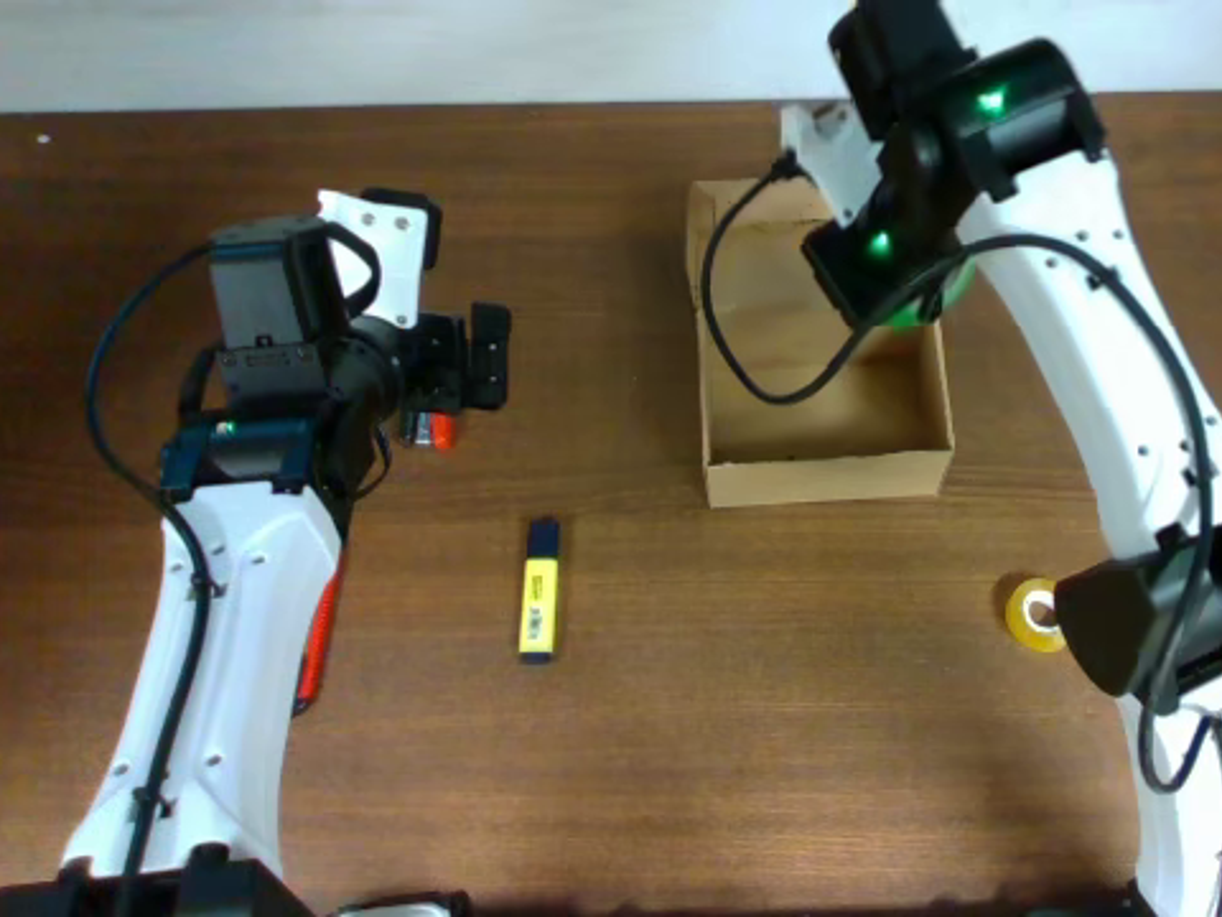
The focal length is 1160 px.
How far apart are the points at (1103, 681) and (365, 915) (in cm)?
43.2
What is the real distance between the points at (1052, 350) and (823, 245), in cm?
20.1
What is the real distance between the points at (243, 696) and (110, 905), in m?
0.08
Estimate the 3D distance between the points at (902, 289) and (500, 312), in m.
0.25
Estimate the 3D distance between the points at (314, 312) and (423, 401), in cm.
12.9
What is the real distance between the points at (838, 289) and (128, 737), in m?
0.43
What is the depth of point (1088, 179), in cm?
52.7
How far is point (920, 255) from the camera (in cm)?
65.4
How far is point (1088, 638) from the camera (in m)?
0.58
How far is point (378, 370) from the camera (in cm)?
65.4
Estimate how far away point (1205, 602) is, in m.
0.50
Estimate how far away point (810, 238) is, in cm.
69.3
